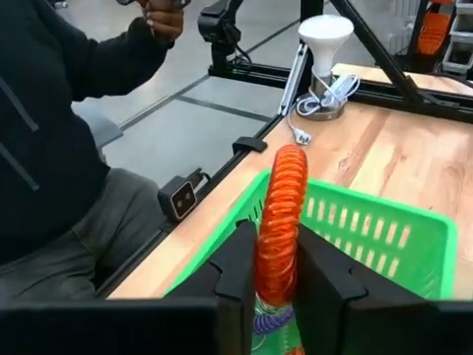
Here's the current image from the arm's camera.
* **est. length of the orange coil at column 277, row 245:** 1.9 inches
